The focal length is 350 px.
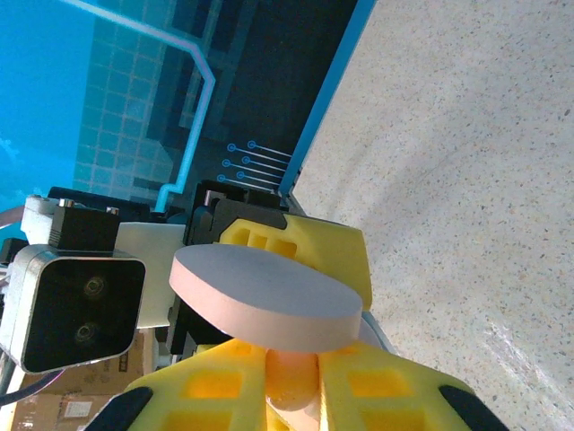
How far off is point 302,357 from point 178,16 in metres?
0.66

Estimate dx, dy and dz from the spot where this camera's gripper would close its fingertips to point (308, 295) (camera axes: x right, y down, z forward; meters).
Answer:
(0.004, -0.016, -0.006)

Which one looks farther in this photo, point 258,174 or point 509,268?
point 258,174

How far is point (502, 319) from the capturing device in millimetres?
315

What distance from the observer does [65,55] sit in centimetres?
57.1

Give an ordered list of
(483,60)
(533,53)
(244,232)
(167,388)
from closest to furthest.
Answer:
1. (167,388)
2. (244,232)
3. (533,53)
4. (483,60)

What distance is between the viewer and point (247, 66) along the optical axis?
2.181ft

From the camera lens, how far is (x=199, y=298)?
8.5 centimetres

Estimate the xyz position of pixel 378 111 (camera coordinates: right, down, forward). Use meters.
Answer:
(0.137, -0.162, 0.528)

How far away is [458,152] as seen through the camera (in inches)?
15.35

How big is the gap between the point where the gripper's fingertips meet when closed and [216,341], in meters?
0.07

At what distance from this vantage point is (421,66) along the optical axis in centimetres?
46.6

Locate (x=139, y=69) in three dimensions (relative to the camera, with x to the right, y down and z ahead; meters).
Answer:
(-0.263, -0.264, 0.615)

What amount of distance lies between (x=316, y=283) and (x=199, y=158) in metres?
0.68

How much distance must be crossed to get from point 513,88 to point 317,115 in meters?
0.41

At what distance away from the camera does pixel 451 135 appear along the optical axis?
15.86 inches

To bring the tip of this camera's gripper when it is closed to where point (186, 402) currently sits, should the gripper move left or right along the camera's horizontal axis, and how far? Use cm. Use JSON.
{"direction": "left", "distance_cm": 1.9}

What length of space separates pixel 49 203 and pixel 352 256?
0.408ft

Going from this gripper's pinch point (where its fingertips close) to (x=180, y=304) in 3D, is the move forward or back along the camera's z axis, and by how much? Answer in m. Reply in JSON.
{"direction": "forward", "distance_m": 0.066}

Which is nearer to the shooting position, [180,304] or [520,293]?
[180,304]

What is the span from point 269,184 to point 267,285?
0.73 m

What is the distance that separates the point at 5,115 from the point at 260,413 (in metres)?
0.74

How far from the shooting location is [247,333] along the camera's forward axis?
2.99 inches

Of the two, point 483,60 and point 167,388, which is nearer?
point 167,388

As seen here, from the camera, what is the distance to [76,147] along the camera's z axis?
65.1 cm

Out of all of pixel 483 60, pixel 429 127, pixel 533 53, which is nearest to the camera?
pixel 533 53

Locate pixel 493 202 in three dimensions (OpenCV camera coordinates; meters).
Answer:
(0.202, -0.016, 0.343)
